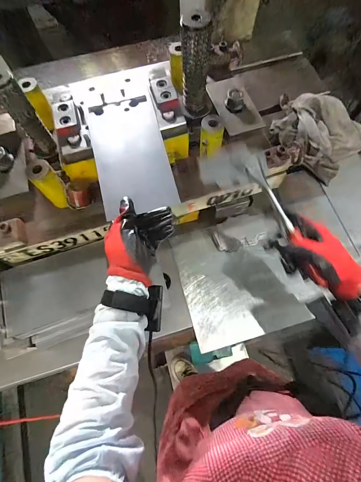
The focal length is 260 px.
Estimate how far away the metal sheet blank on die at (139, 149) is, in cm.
43.8
